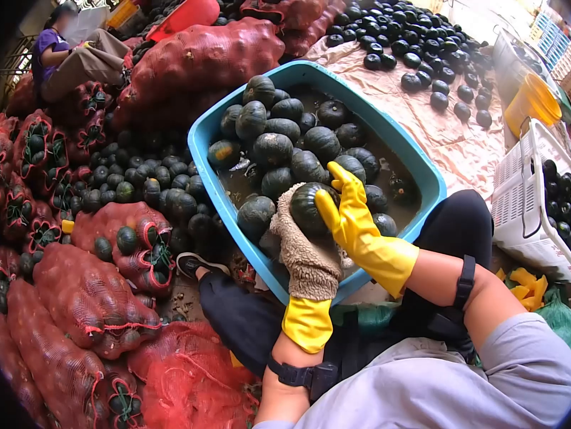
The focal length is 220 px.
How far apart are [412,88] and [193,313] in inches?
53.32

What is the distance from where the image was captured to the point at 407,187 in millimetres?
484

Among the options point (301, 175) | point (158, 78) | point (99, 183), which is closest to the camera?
point (301, 175)

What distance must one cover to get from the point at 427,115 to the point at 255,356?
41.41 inches

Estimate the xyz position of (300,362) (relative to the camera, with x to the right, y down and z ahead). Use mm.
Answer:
(20, 230, 285)

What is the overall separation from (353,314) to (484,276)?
32.2cm

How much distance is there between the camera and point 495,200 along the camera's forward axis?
57.1 centimetres

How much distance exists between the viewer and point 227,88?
855 mm

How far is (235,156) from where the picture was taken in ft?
1.972

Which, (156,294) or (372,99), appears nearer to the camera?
(156,294)

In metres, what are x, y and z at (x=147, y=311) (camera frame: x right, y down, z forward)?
(-0.475, 0.330, 0.585)

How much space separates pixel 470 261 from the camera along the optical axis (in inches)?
9.45

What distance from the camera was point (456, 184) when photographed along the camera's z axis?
646 mm

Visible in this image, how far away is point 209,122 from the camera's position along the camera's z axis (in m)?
0.573

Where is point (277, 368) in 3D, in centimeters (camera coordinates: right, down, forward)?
(-1.6, 24.8, 29.1)

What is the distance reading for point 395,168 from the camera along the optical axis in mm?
530

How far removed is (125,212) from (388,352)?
93.6 cm

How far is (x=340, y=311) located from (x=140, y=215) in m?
0.751

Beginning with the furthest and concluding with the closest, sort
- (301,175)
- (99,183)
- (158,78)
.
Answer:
(99,183) → (158,78) → (301,175)

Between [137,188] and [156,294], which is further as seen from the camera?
[137,188]

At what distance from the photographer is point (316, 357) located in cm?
30.3

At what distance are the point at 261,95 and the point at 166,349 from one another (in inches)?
34.59
